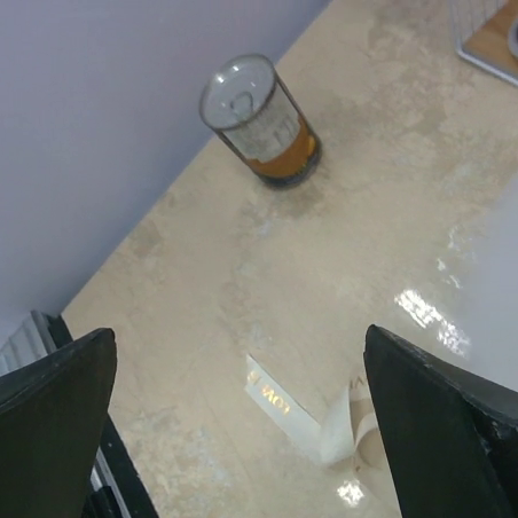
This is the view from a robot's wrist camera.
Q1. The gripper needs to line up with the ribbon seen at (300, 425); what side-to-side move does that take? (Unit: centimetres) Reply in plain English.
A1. The left-right offset of the ribbon seen at (300, 425) with respect to the end effector is 5 centimetres right.

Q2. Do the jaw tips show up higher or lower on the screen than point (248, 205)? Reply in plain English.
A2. In the shot, the jaw tips appear lower than point (248, 205).

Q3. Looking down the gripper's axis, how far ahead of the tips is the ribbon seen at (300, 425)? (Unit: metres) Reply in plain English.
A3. Looking down the gripper's axis, the fingertips are behind the ribbon seen at (300, 425) by 0.06 metres.

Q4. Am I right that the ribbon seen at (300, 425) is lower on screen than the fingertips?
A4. Yes.

